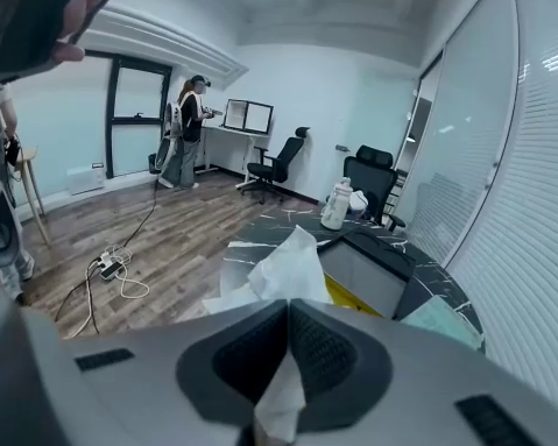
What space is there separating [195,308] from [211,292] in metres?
0.160

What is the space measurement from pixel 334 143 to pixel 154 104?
9.747 ft

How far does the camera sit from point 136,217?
1.595 meters

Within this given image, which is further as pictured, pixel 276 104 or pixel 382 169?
pixel 276 104

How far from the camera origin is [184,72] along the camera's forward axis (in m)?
2.061

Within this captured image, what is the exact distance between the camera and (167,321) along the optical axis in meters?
0.853

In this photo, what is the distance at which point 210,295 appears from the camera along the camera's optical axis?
1112mm

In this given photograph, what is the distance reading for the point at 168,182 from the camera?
2344 millimetres

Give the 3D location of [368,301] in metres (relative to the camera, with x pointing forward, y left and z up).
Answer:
(0.286, -0.162, -0.145)

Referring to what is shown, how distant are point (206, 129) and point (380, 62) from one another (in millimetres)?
3128

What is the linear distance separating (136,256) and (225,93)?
3266 millimetres

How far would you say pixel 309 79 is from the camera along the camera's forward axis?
2.205 m

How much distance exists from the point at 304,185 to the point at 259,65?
232.9 cm

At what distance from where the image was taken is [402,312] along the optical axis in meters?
0.330

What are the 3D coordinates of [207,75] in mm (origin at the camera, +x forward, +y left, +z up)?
(2423, 1309, 2626)

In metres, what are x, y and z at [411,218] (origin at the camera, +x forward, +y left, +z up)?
(1.111, -0.987, 0.023)

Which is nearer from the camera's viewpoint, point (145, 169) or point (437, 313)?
point (437, 313)

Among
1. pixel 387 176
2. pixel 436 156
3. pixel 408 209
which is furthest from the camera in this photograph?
pixel 387 176

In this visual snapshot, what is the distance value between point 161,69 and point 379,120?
343.3cm

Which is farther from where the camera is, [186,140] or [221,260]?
[186,140]

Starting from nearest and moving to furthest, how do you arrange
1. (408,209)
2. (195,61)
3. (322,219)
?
(322,219), (408,209), (195,61)

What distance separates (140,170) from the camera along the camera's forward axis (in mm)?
2401

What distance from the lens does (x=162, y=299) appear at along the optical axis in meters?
0.965
